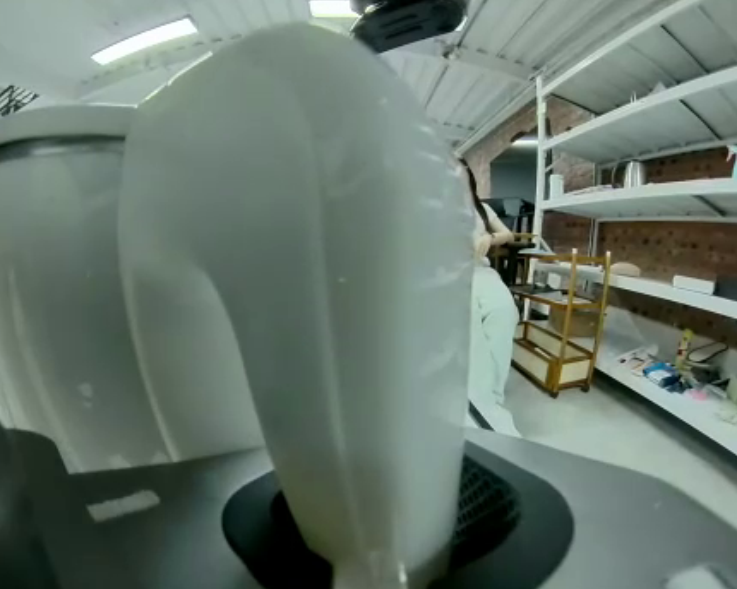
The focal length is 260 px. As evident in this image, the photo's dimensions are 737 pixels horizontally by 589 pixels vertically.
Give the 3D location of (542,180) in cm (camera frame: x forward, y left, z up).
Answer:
(140.8, -113.1, 77.4)

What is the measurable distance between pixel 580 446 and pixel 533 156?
2.16 metres

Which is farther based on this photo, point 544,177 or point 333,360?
point 544,177

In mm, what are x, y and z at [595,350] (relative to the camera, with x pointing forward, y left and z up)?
(948, -1078, -270)

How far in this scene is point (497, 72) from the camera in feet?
6.63

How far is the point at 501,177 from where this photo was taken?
7.510 ft

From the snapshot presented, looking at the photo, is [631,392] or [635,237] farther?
[635,237]

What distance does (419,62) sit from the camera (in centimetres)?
236.0

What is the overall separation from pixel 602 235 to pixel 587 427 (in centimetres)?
150.4

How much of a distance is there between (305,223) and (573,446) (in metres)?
1.14

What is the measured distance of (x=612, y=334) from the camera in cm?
121.8

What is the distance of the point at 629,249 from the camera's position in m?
1.22

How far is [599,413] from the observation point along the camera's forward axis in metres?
0.82

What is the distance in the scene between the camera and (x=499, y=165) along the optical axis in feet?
7.49

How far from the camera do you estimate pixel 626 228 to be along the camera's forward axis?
1241 mm

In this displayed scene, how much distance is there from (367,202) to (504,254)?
1377 millimetres

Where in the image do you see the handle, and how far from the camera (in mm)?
(290, 314), 57 mm

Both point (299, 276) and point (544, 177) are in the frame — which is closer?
point (299, 276)
